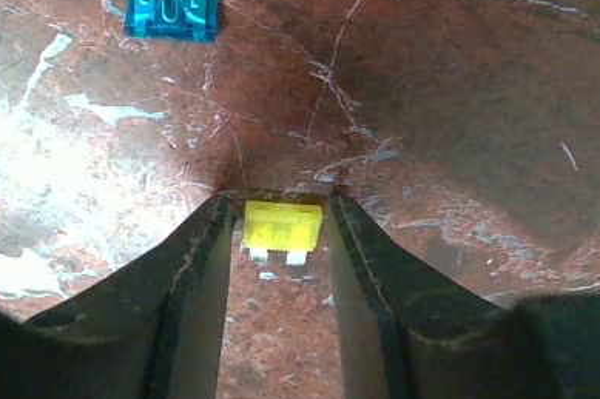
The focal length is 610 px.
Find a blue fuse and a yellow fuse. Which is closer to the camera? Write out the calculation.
Blue fuse: at (167, 8), depth ~ 12.4 cm
Yellow fuse: at (276, 225), depth ~ 14.9 cm
Depths: 12.4 < 14.9
Closer: blue fuse
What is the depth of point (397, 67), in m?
0.134
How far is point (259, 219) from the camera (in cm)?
14.8
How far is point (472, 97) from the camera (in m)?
0.138
